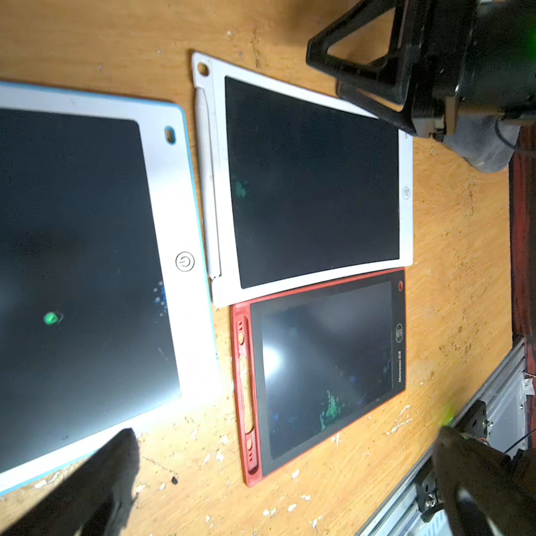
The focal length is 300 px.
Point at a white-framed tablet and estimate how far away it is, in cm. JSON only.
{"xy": [27, 319], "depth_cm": 15.6}
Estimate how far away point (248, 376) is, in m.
0.242
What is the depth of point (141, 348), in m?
0.190
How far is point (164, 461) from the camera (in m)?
0.206
